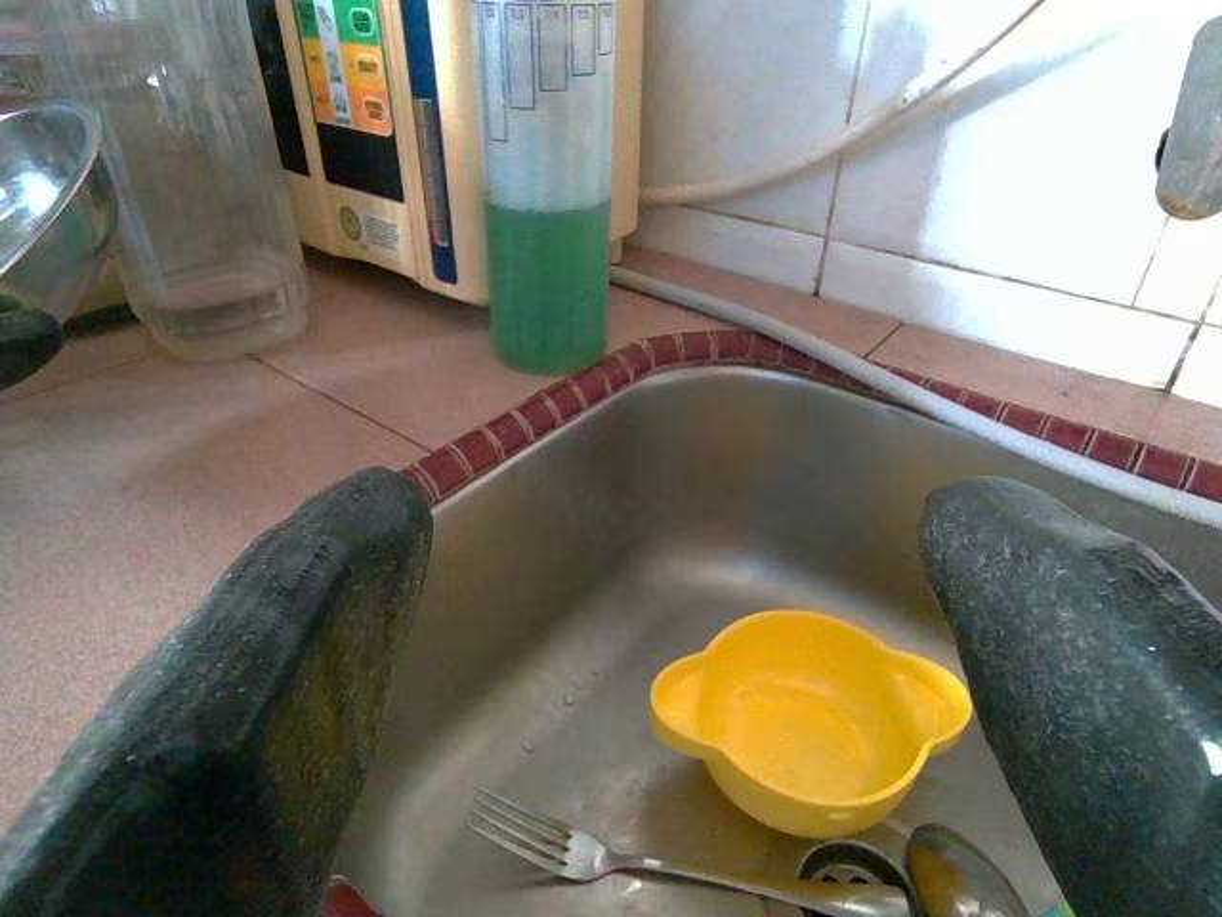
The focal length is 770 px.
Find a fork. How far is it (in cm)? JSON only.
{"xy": [581, 856], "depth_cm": 33.9}
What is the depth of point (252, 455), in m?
0.32
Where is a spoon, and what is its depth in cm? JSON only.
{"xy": [946, 879], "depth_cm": 32.7}
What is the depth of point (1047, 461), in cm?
34.2
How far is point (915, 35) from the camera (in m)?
0.39
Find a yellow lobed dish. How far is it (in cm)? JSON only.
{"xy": [814, 715], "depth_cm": 37.8}
